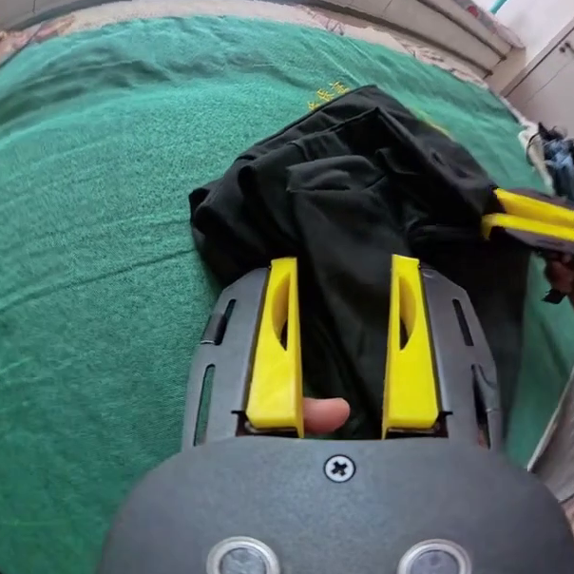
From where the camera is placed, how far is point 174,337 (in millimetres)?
194

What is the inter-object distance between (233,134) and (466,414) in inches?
12.59

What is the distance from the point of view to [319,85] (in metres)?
0.35

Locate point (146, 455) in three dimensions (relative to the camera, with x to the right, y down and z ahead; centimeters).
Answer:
(-10.5, 11.8, 15.9)

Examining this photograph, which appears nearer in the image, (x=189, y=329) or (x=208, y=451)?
(x=208, y=451)

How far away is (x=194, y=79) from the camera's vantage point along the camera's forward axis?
11.72 inches

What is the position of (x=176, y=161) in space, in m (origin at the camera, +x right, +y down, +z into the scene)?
(-0.117, -0.122, 0.245)

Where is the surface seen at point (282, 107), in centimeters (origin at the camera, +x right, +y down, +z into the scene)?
(-1.6, -23.7, 31.3)

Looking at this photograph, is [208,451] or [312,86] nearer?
[208,451]

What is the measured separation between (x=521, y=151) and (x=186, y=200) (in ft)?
2.95

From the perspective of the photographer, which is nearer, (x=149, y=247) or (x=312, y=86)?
(x=149, y=247)

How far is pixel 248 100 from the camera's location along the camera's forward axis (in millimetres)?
303

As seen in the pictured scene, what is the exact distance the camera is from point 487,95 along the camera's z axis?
62.2 centimetres

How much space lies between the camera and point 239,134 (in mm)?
276

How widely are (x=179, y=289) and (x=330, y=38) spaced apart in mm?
576

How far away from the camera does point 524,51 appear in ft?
3.56

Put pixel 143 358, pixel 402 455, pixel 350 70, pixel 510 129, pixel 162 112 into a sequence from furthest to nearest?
pixel 510 129
pixel 350 70
pixel 162 112
pixel 143 358
pixel 402 455

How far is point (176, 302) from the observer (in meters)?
0.20

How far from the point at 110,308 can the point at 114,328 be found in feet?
0.05

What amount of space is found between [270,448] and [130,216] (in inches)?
9.03

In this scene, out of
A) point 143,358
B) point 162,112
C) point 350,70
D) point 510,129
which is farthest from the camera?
point 510,129

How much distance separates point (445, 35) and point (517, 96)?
41.69 inches

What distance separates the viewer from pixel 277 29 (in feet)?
1.20
